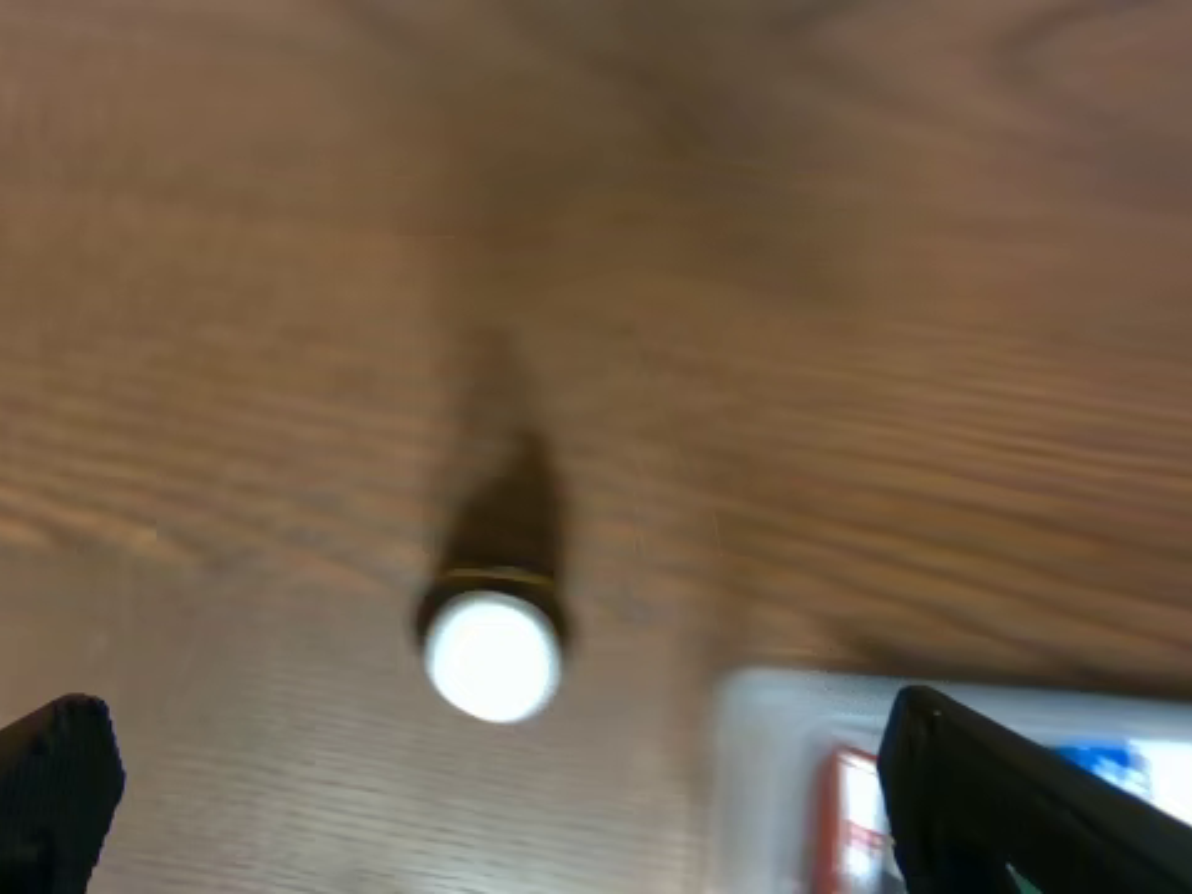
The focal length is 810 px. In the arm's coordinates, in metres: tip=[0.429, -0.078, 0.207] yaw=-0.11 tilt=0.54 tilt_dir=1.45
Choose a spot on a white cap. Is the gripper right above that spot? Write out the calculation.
White cap: pixel (492, 649)
Going straight down, the gripper lands at: (472, 619)
Error right in the image ≈ 0.005 m
Error up in the image ≈ -0.007 m
Image right, in the arm's axes = (cos(yaw), sin(yaw)) = (cos(-0.11), sin(-0.11)) = (0.994, -0.110)
Image up, in the arm's axes = (-sin(yaw), cos(yaw)) = (0.110, 0.994)
Move = error right × image right + error up × image up = 0.005 × (0.994, -0.110) + (-0.007) × (0.110, 0.994) = (0.004, -0.008) m
Goal = tip + move = (0.429, -0.078) + (0.004, -0.008) = (0.433, -0.086) m
Length of the move = √(0.004² + (-0.008)²) = 0.009 m
Lined up (within 0.02 m)? 0.009 < 0.02, so yes
